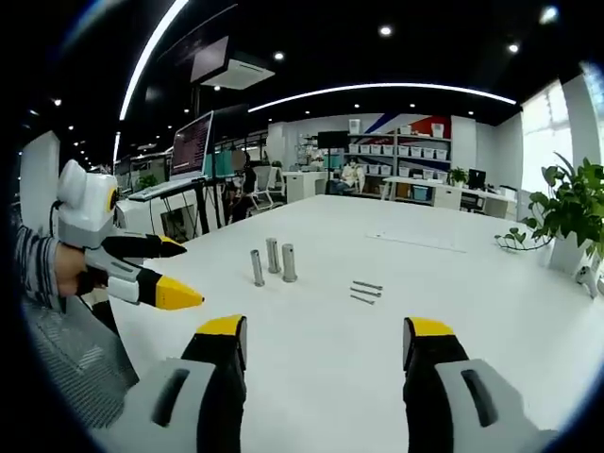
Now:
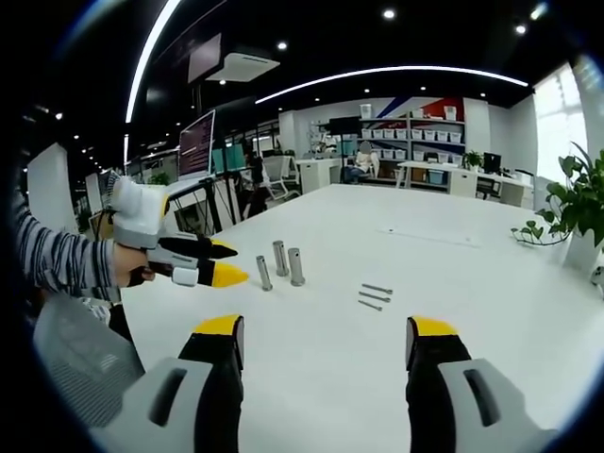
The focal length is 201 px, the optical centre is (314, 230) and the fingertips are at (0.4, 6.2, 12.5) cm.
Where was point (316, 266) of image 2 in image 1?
[307, 265]
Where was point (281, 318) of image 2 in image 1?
[275, 311]
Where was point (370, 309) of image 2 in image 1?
[362, 303]
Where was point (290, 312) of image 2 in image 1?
[283, 306]
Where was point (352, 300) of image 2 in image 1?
[344, 296]
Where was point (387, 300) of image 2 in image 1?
[378, 295]
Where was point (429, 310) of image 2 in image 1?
[422, 306]
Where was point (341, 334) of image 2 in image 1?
[335, 326]
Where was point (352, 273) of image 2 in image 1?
[343, 271]
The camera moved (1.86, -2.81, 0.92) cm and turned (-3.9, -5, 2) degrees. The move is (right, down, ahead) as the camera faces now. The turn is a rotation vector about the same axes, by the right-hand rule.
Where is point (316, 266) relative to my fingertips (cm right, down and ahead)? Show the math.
Same point in image 1: (307, 265)
Lens distortion: small
With the camera's turn undone = (307, 265) rotated by (3.9, 5, -2) degrees = (326, 251)
Parallax in y = 251 - 266 = -15 px
Pixels from centre = 251 - 230 = 21 px
Depth = (focal length · move down - pixels from centre · move ahead) / parallax = (201 · (-2.81) - 21 · 0.92) / (-15) = (-564.81 - 19.32) / (-15) = -584.13 / (-15) = 38.9 cm
Right of the camera = (x - centre x) · depth / focal length = (316 - 314) · 38.9 / 201 = 0.4 cm
Down from the camera = (y - centre y) · depth / focal length = (266 - 230) · 38.9 / 201 = 7.0 cm
Offset = (right, down, depth) - fingertips = (0.4, 7.0, 38.9) - (0.4, 6.2, 12.5) = (0.0, 0.8, 26.4) cm
If I closed now, would that point be between the fingertips? no
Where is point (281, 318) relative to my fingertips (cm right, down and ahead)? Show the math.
Same point in image 1: (275, 311)
Lens distortion: too large to triangulate
Estimated depth ≈ 26.4 cm
Right of the camera ≈ -4.6 cm
Down from the camera ≈ 12.5 cm
Offset = (right, down, depth) - fingertips = (-4.6, 12.5, 26.4) - (0.4, 6.2, 12.5) = (-5.0, 6.3, 13.9) cm
If I closed now, would that point be between the fingertips? no
